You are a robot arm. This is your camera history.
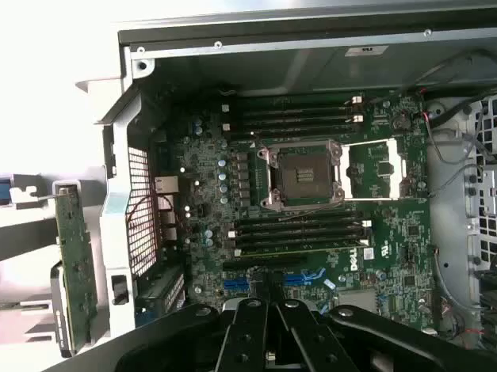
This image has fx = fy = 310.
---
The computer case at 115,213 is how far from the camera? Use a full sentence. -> Along the camera's viewing axis, the computer case at 115,213 is 20.0 cm out.
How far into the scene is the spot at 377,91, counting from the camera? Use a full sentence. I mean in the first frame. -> Along the camera's viewing axis, the spot at 377,91 is 34.9 cm out.
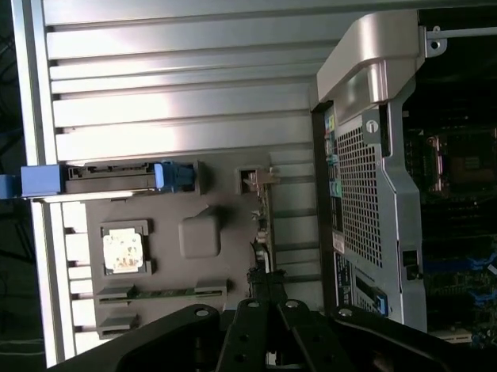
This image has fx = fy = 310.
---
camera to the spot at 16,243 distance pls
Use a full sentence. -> Relative to the camera, the spot at 16,243 sits at a depth of 117.1 cm.
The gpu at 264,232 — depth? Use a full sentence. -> The distance between the lens and the gpu at 264,232 is 29.6 cm.
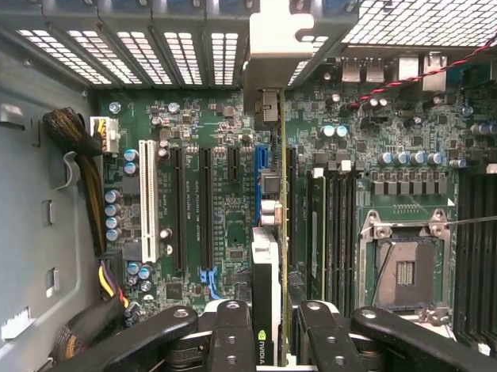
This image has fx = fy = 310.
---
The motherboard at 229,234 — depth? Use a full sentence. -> The motherboard at 229,234 has a depth from the camera of 23.4 cm.
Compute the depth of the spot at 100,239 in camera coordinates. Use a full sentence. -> The depth at the spot at 100,239 is 22.0 cm.
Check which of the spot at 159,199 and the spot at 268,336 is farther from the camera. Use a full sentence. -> From the camera's viewpoint, the farther of the spot at 159,199 and the spot at 268,336 is the spot at 159,199.
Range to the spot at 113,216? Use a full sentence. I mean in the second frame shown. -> The distance from the camera to the spot at 113,216 is 35.8 cm.
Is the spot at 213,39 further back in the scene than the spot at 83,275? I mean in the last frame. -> no
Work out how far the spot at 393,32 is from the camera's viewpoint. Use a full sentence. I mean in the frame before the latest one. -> The depth of the spot at 393,32 is 19.9 cm.
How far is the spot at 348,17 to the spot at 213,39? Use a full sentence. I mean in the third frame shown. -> The 3D distance between the spot at 348,17 and the spot at 213,39 comes to 5.8 cm.
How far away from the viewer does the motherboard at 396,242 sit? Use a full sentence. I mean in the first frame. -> The distance between the lens and the motherboard at 396,242 is 35.5 cm.
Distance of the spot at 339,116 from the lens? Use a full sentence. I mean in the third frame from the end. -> The distance between the camera and the spot at 339,116 comes out to 34.8 cm.
